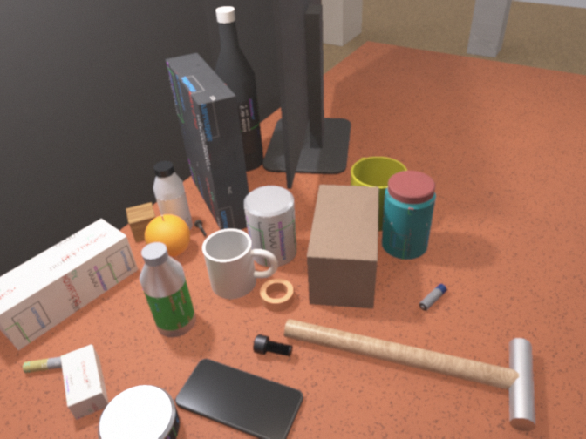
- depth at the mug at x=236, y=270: 69.0 centimeters
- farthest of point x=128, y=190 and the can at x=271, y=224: point x=128, y=190
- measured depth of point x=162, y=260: 60.6 centimeters
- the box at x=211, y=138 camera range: 72.0 centimeters
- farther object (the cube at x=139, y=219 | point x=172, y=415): the cube at x=139, y=219
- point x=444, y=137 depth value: 104.8 centimeters
